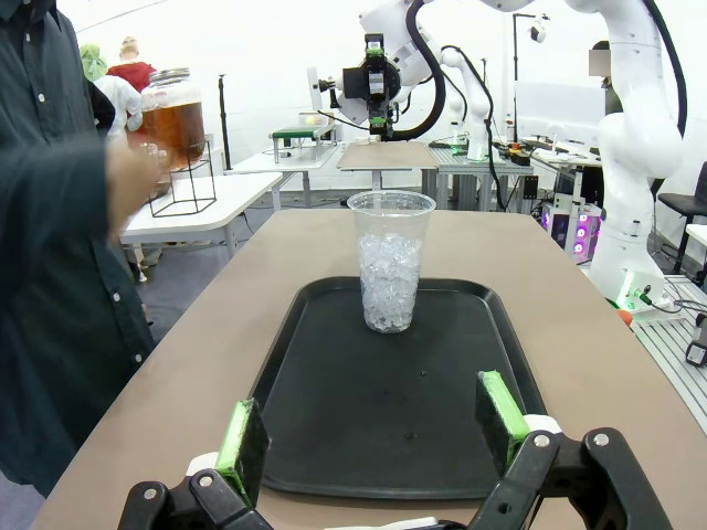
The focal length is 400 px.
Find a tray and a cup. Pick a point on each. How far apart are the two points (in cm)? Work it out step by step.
Tray: pixel (369, 409), depth ~ 34.9 cm
Cup: pixel (391, 218), depth ~ 37.4 cm
Difference in the image plane ~ 17.6 cm
Depth difference = 37.4 - 34.9 = 2.5 cm
Distance = sqrt(difference in the image plane**2 + depth difference**2) = sqrt(17.6**2 + 2.5**2) = 17.8 cm
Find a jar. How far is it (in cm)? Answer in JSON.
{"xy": [172, 120], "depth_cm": 85.0}
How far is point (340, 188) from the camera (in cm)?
387.7
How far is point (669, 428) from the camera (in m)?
0.277
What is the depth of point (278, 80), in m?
3.135
